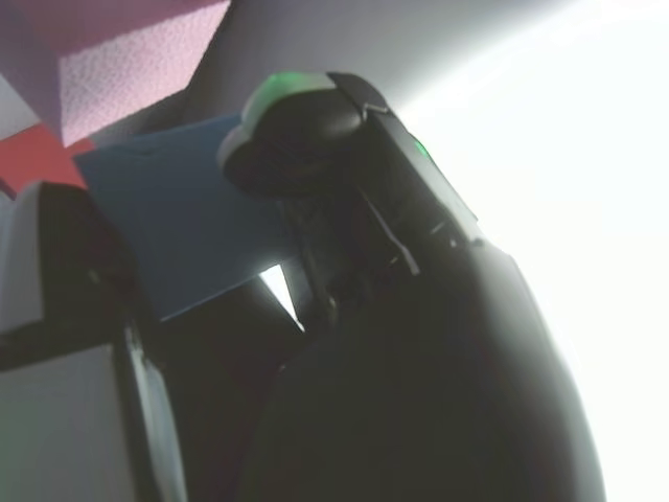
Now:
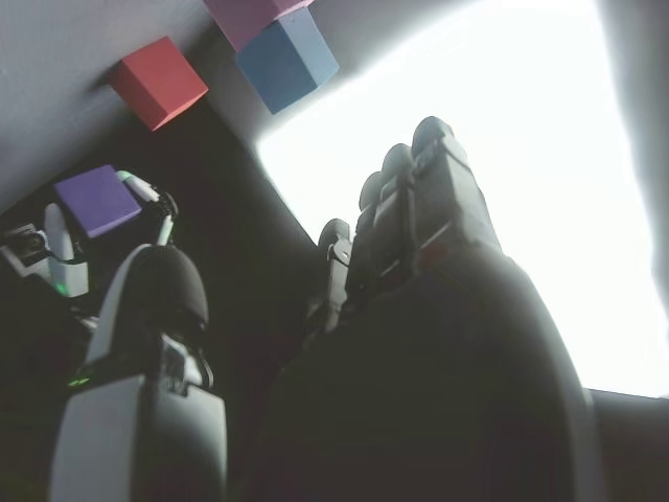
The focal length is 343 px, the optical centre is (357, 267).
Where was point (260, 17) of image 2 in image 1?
[50, 70]
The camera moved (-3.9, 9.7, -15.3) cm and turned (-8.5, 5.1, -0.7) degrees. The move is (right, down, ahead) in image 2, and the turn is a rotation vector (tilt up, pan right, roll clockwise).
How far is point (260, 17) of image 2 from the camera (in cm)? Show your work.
In image 1: (50, 70)
Lens distortion: too large to triangulate
Estimated depth ≈ 24.1 cm
